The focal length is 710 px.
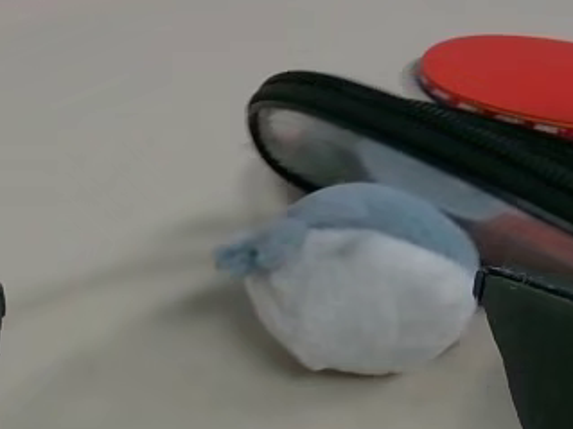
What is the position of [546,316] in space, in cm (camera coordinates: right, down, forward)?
(3.2, 1.3, 9.4)

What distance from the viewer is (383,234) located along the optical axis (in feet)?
0.754

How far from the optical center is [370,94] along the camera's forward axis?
0.218 meters

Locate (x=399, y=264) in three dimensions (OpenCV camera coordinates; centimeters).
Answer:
(3.4, 1.6, 22.7)

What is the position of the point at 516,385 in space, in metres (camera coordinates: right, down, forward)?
(0.031, 0.023, 0.102)

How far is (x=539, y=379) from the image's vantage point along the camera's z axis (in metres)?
0.095

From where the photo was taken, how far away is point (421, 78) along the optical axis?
1.580 ft

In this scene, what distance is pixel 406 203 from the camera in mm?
237

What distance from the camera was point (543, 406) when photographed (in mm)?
94

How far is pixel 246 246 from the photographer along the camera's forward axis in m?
0.230

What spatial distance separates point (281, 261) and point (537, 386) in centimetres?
13.5

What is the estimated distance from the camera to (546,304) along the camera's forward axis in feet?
0.309

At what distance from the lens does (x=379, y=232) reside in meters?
0.230
